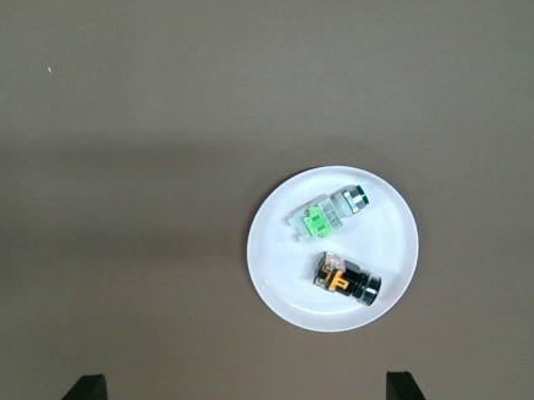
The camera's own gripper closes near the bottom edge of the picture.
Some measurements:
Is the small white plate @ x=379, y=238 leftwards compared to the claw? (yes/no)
no
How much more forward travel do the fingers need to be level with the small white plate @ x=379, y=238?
approx. 0.351 metres
